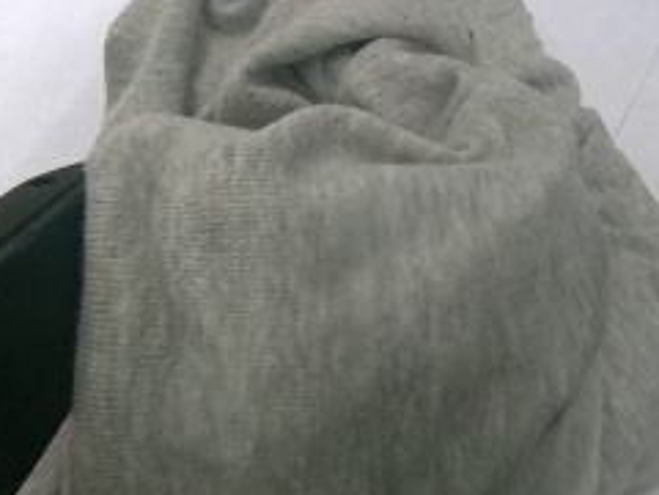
(1) How far into the scene is pixel <56, 347>, counting from the camera?
Solution: About 0.076 meters
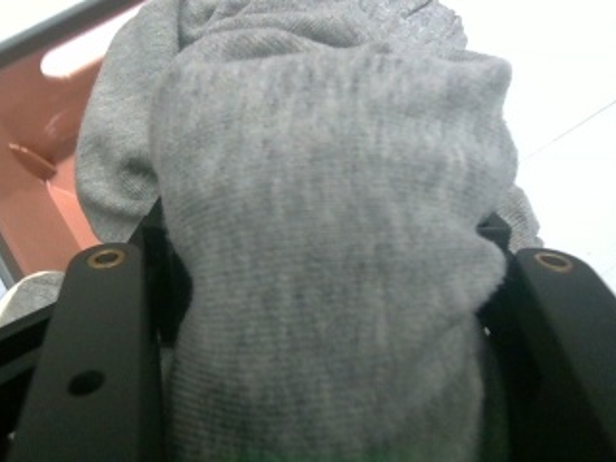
(2) How far into the scene is pixel <468, 178>, counting from the camera?
Solution: About 0.079 meters
